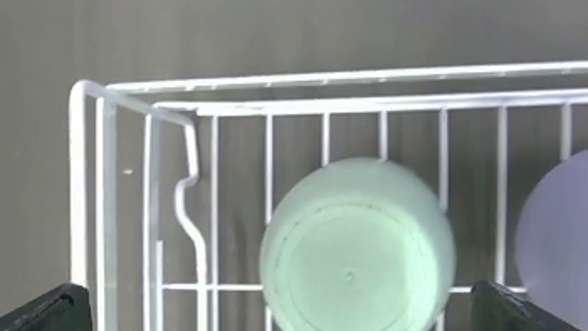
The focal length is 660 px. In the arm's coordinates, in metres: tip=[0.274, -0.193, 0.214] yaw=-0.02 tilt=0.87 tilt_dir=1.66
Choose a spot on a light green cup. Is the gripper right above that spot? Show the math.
Light green cup: pixel (358, 242)
Going straight down, the gripper lands at: (298, 277)
Offset right in the image ~ 0.018 m
Offset up in the image ~ 0.010 m
Image right, in the arm's axes = (cos(yaw), sin(yaw)) = (cos(-0.02), sin(-0.02)) = (1.000, -0.020)
Image up, in the arm's axes = (-sin(yaw), cos(yaw)) = (0.020, 1.000)
Move = offset right * image right + offset up * image up = 0.018 * (1.000, -0.020) + 0.010 * (0.020, 1.000) = (0.018, 0.010) m
Goal = tip + move = (0.274, -0.193) + (0.018, 0.010) = (0.292, -0.183) m
Distance to move = sqrt(0.018**2 + 0.010**2) = 0.021 m
Lined up (within 0.02 m)? 0.021 >= 0.02, so no
